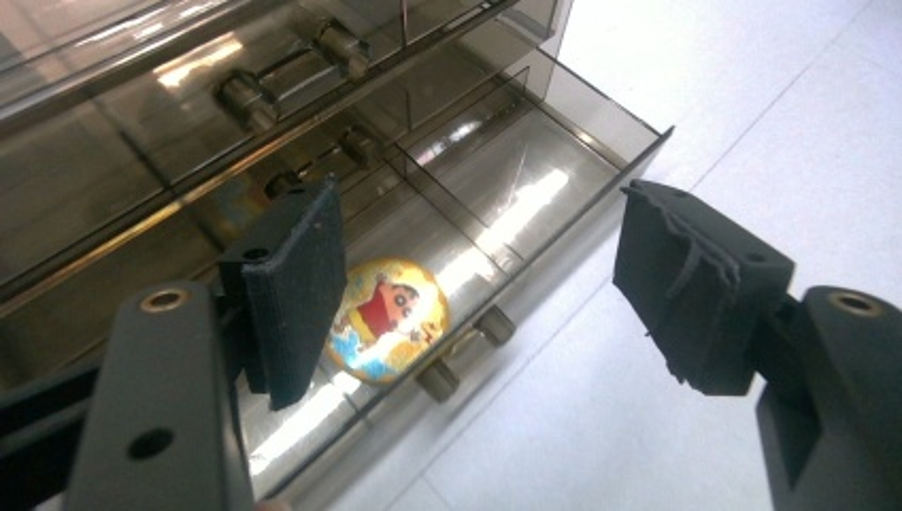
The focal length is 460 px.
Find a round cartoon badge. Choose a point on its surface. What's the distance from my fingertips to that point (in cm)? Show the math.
Where the fingertips would meet: pixel (471, 235), depth ≈ 10.8 cm
Round cartoon badge: pixel (390, 324), depth ≈ 15.7 cm
Ahead = object depth − fingertip depth = 15.7 − 10.8 = 4.9 cm
Right of the fingertips ≈ -2.5 cm
Down from the fingertips ≈ 2.8 cm
Distance = √(ahead² + right² + down²) = √(4.9² + (-2.5)² + 2.8²) = 6.2 cm
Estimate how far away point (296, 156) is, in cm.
12.6
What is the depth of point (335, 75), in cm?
10.5
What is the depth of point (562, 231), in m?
0.150
